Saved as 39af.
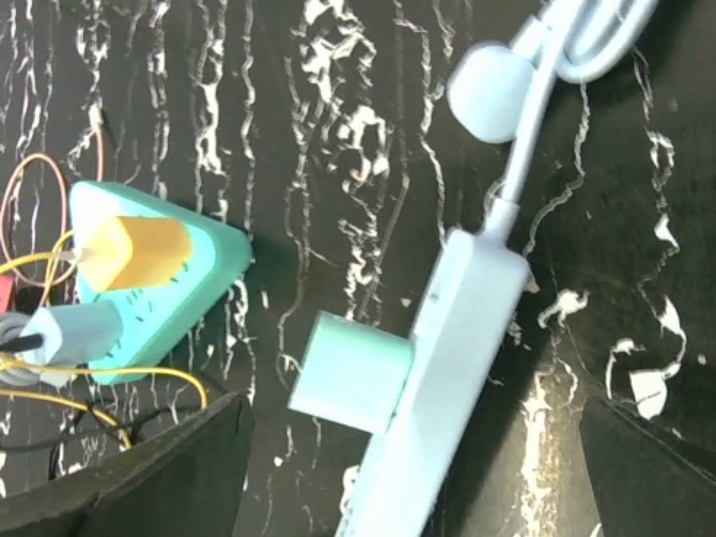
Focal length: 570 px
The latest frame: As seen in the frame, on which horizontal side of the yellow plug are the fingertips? right
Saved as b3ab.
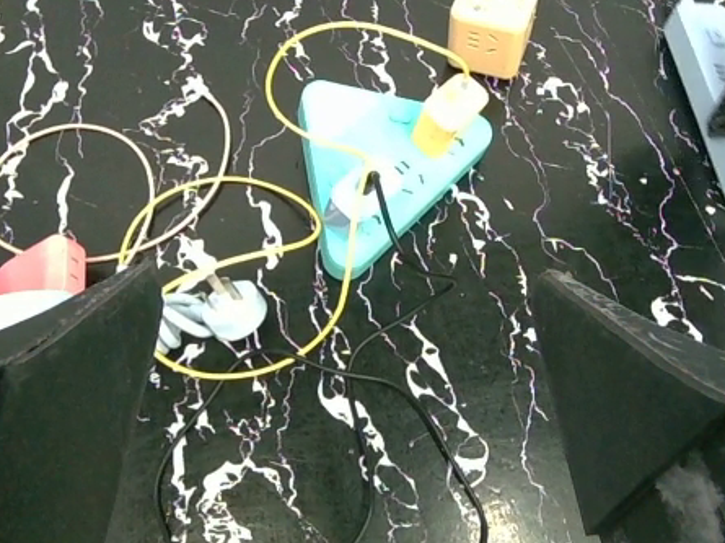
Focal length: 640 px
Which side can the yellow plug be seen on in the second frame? right
